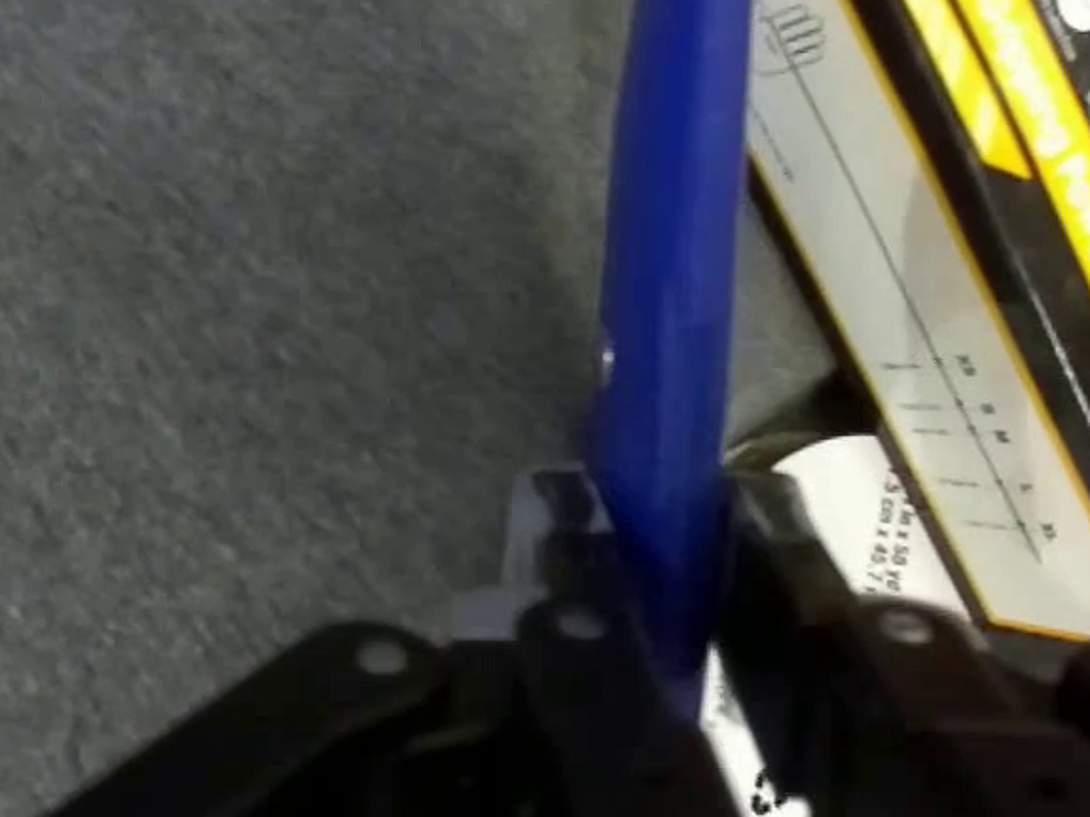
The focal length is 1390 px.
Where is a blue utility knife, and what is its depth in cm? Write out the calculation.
Location: (670, 179)
Edge pixels: (605, 269), (732, 276)
Apparent size = √((732 - 605)² + (276 - 269)²) = 127 px
Actual size ≈ 1.5 cm
Distance from the camera = focal length · actual size / apparent size = 1390 · 1.5 / 127 = 16.4 cm
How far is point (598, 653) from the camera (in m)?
0.12
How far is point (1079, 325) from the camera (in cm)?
24.0
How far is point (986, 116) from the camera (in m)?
0.23
